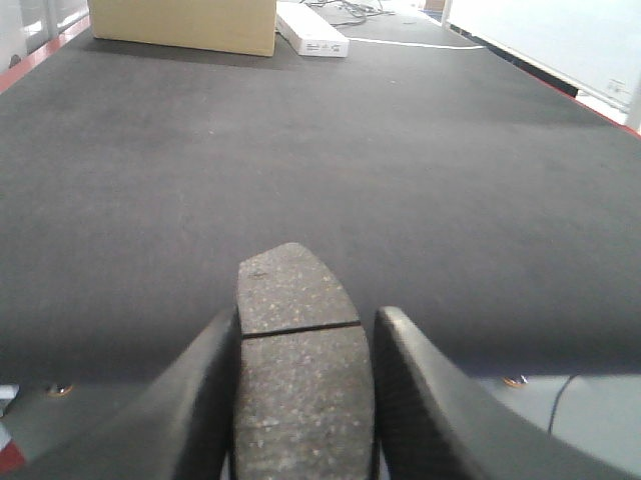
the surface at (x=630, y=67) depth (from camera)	44.2in
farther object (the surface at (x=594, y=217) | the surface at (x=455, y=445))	the surface at (x=594, y=217)
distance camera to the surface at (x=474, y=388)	3.4in
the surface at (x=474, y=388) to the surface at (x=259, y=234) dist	19.7in
